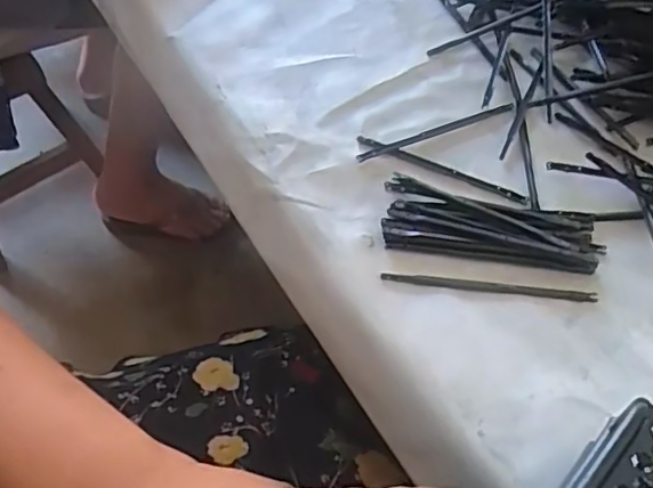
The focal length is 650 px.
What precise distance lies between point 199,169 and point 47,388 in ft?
2.780

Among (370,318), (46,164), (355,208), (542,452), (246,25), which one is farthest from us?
(46,164)

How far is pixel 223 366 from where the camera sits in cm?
47.8

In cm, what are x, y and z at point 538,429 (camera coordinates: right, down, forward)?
(11.8, 10.3, 36.1)

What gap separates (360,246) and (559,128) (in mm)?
187

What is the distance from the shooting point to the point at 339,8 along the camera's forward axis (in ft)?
1.920

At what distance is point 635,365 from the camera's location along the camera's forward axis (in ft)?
1.248

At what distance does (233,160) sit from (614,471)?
0.342m

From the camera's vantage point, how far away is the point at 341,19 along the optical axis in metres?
0.575

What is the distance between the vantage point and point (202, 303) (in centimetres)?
106.2

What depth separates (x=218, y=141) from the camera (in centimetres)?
52.0

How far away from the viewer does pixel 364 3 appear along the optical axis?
1.912 ft

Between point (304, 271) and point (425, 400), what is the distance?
0.121 m

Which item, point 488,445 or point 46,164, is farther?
point 46,164

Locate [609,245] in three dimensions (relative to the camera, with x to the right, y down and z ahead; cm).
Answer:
(18.7, 0.1, 42.8)

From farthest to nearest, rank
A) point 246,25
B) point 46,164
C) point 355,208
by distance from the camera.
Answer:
1. point 46,164
2. point 246,25
3. point 355,208

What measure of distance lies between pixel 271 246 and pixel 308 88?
145 mm

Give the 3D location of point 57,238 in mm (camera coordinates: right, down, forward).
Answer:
(-437, -8, 1054)

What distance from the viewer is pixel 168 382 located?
1.538 feet

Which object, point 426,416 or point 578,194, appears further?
point 578,194

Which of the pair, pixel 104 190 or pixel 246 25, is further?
pixel 104 190

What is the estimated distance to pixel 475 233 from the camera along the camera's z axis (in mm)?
432

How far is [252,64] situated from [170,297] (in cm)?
60.0
